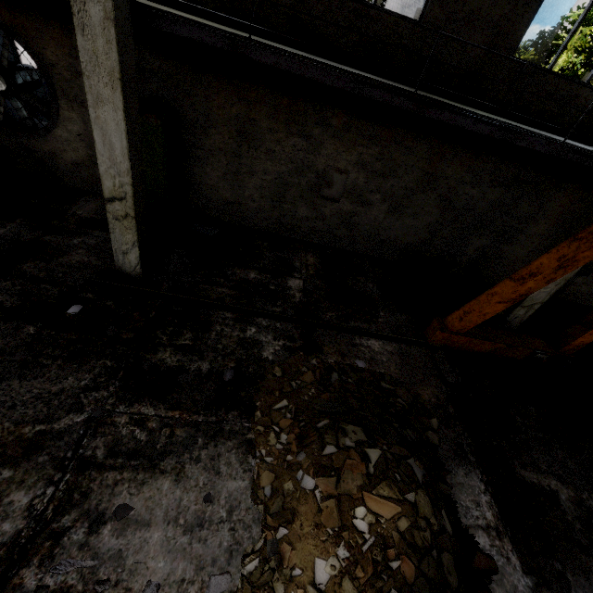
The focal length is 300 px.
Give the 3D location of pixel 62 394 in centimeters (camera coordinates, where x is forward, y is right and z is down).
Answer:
(390, -308, 129)

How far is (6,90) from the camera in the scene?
6.32 m

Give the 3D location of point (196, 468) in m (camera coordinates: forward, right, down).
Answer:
(3.65, -1.23, 2.12)

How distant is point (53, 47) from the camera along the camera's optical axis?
5.86 metres

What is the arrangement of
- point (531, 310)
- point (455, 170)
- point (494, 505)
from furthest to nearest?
point (455, 170) → point (531, 310) → point (494, 505)

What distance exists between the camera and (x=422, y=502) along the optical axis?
3.43 meters

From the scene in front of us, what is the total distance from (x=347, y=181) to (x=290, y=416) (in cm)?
580

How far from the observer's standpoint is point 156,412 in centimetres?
402

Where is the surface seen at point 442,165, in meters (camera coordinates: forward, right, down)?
(7.24, 3.56, -3.20)

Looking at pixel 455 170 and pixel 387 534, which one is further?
pixel 455 170

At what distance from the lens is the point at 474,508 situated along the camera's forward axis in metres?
4.13

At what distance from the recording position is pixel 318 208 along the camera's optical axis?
314 inches

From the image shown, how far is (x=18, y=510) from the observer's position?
299 cm

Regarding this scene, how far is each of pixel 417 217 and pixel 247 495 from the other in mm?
7527

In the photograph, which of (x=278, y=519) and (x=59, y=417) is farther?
(x=59, y=417)

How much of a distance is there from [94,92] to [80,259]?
125 inches

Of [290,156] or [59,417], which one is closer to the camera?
[59,417]

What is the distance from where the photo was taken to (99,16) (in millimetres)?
3367

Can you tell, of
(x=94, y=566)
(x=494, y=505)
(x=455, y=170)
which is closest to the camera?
(x=94, y=566)

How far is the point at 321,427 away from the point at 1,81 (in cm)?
925

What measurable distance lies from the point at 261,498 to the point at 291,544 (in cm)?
57

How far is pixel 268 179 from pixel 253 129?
115cm

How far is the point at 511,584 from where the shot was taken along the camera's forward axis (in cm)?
357
